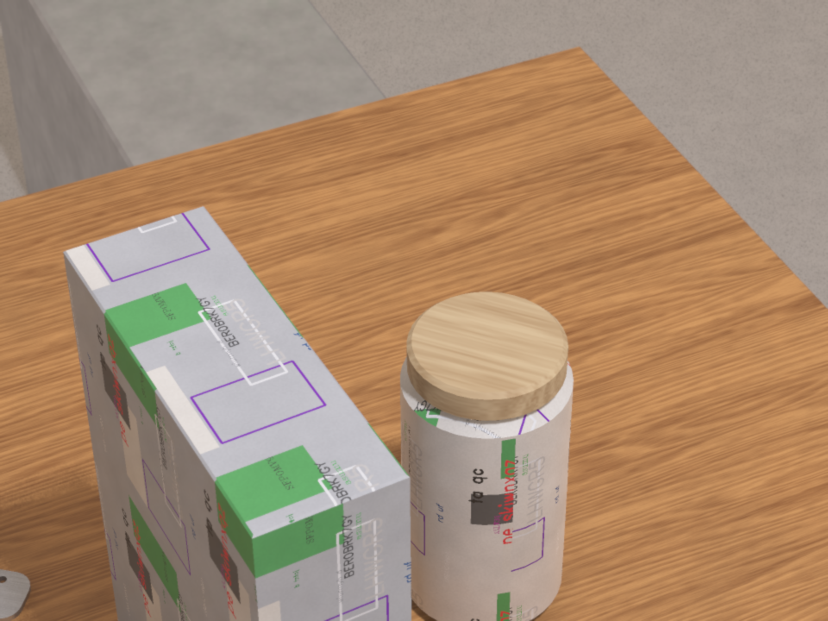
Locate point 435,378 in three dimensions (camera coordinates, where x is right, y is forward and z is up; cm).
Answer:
(0.8, 80.3, -2.6)

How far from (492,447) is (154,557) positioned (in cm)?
14.0

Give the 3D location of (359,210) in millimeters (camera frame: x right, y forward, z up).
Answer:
(-29, 1111, 54)

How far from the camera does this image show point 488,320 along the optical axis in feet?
2.720

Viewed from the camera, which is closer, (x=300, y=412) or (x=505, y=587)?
(x=300, y=412)

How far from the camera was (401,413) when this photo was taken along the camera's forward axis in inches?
32.98

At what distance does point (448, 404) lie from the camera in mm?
804

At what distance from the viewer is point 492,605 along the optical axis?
870 millimetres

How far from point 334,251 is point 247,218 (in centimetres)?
5.5

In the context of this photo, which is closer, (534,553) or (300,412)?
(300,412)

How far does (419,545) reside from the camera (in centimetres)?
86.5

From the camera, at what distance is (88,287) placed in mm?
719

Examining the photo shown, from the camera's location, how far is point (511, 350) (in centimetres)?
81.5

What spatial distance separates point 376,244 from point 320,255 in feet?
0.100

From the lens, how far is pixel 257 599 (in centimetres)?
64.8

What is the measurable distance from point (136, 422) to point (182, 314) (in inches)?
1.65

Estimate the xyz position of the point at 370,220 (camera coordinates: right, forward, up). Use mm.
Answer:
(-23, 1104, 48)

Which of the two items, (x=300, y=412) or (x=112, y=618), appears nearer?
(x=300, y=412)

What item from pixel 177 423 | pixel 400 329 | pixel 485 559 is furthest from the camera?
pixel 400 329

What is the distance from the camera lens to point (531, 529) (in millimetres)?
847

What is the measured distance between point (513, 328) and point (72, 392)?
0.896 feet

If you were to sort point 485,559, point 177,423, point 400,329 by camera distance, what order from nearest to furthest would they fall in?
point 177,423 → point 485,559 → point 400,329

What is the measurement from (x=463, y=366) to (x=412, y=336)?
27mm
